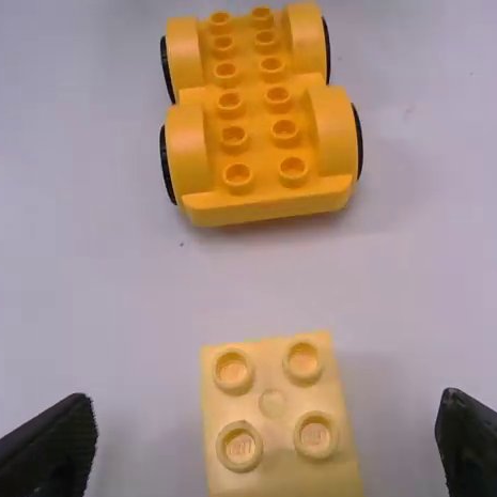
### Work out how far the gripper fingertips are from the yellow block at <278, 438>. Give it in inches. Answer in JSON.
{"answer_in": 0.2}

